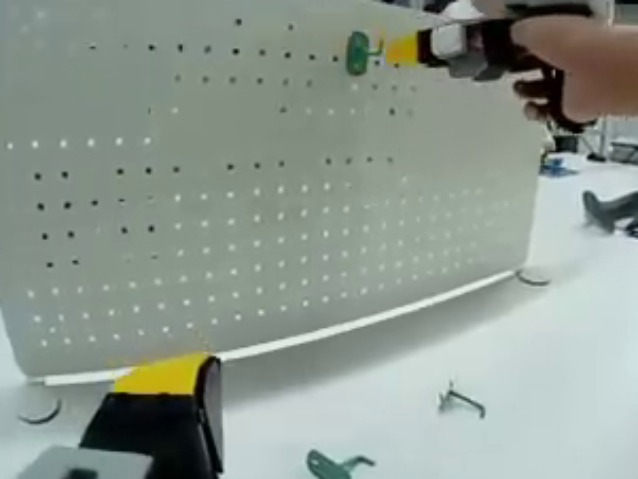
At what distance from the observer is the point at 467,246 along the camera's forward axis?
0.594 m

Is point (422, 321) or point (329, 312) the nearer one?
point (329, 312)

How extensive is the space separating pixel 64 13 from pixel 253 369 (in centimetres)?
37.1

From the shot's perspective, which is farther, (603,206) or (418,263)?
(603,206)

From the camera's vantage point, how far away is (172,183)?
0.383m

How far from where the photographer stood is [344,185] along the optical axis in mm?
468

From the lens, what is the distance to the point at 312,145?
0.434 m

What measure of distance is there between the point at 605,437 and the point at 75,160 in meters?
0.510

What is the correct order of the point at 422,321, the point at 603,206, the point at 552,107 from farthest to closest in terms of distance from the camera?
the point at 603,206 → the point at 422,321 → the point at 552,107

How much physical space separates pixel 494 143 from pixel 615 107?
1.161ft

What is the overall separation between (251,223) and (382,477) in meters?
0.256

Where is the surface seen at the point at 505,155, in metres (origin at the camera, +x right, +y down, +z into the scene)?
(0.258, -0.113, 0.575)

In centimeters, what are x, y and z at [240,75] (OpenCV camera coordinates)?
(-7.4, -14.1, 37.7)

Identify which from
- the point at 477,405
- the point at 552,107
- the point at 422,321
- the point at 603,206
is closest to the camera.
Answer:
the point at 552,107

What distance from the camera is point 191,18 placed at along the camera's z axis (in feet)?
1.108

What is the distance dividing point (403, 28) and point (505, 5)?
196mm

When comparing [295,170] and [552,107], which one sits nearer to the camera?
[552,107]

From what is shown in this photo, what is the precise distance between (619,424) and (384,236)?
329 mm

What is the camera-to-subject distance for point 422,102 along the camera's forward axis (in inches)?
18.82

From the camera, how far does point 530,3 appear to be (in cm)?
23.8

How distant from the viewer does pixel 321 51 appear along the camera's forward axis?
40.3 centimetres

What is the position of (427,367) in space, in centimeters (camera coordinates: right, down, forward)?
(10.8, 14.0, 45.7)

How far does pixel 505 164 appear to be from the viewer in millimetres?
580
